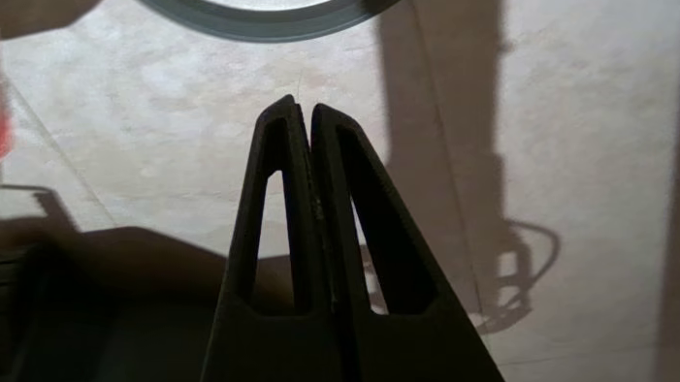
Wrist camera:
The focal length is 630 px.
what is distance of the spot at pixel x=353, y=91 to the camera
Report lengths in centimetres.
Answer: 48
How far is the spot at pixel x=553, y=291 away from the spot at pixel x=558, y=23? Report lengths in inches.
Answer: 13
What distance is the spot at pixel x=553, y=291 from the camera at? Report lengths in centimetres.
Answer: 67
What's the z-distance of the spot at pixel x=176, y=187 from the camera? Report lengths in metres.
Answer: 0.55
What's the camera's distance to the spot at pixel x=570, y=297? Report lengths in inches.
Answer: 27
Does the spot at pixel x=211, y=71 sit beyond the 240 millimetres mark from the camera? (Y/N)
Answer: Y.
